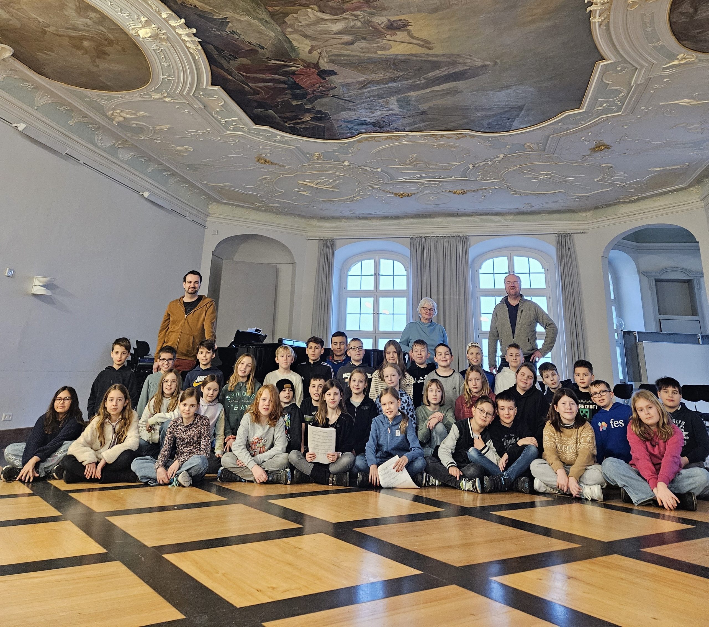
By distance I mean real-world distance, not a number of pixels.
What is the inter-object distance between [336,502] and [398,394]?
128 cm

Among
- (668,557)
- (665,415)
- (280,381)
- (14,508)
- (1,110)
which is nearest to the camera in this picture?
(668,557)

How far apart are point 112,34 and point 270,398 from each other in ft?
13.6

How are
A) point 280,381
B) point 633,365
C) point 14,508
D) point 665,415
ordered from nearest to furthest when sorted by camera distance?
point 14,508 < point 665,415 < point 280,381 < point 633,365

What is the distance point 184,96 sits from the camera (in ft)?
20.4

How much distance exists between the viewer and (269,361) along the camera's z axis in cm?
595

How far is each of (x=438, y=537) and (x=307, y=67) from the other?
5232 mm

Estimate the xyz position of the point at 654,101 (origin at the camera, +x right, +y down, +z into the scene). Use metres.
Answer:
(3.64, -2.57, 6.07)

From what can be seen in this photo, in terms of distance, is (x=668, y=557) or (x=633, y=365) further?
(x=633, y=365)

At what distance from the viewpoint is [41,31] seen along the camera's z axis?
521 centimetres

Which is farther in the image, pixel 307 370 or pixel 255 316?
pixel 255 316

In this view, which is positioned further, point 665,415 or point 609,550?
point 665,415

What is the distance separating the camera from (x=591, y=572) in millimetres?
1820

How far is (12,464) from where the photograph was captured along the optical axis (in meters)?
3.77

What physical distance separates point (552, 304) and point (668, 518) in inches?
311

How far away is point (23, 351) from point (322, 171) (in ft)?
16.7

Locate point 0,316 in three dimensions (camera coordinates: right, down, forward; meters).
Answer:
(-4.25, 0.03, 5.99)

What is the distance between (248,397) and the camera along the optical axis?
4.63m

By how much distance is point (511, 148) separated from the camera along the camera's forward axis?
24.3ft

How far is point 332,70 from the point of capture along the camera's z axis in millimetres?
5770

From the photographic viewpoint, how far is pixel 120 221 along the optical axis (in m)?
7.84

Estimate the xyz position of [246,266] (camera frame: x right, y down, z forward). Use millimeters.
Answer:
(-2256, -987, 10453)

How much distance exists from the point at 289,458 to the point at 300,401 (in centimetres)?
97
